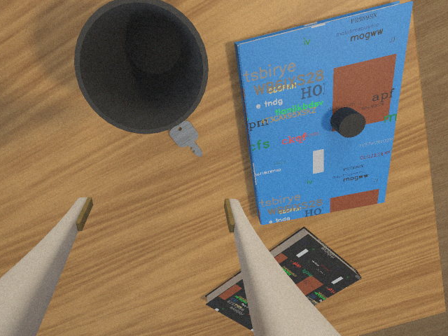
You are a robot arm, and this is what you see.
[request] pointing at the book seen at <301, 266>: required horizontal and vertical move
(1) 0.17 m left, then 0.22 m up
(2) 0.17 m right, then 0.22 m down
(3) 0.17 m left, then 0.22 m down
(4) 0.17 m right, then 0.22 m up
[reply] 2
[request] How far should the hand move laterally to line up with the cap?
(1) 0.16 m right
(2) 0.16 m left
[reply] 1
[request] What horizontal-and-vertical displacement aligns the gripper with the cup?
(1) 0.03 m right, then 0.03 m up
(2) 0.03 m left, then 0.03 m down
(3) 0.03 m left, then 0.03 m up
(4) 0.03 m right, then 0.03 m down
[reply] 3
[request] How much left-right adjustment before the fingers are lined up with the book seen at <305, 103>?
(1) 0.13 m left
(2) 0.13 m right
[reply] 2
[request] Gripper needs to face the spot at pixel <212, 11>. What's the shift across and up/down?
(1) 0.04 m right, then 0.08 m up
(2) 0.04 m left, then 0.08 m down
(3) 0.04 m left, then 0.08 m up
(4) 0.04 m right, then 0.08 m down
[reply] 1
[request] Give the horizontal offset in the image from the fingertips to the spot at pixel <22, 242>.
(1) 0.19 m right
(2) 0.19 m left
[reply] 2
